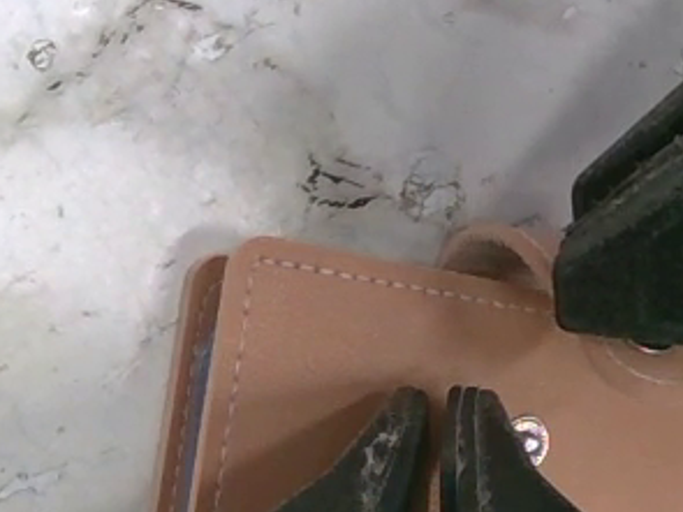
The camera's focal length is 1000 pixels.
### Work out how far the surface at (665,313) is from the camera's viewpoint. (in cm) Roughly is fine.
about 12 centimetres

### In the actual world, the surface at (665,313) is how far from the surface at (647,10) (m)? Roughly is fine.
about 0.08 metres

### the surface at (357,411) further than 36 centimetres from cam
no

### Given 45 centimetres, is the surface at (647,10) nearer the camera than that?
yes

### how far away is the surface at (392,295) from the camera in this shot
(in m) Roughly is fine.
about 0.15 metres

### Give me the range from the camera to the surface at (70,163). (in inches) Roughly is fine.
about 6 inches

